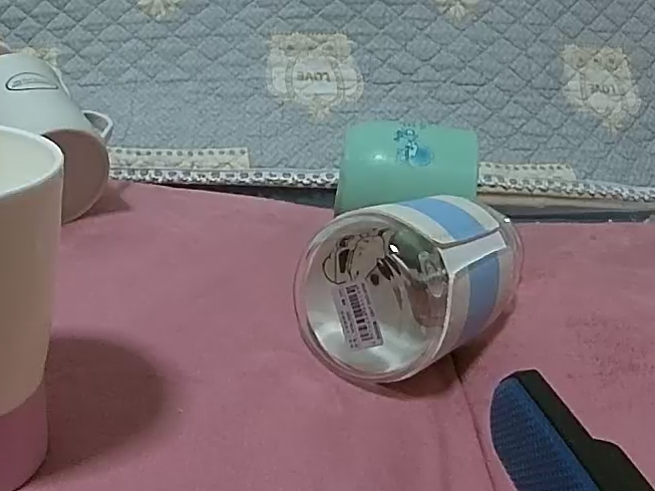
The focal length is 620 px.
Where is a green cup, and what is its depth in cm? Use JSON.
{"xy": [389, 159], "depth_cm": 38.2}
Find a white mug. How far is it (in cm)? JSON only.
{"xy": [16, 91], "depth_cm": 38.0}
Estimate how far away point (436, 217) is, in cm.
27.0
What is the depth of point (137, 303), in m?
0.300
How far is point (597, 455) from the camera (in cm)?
7.3
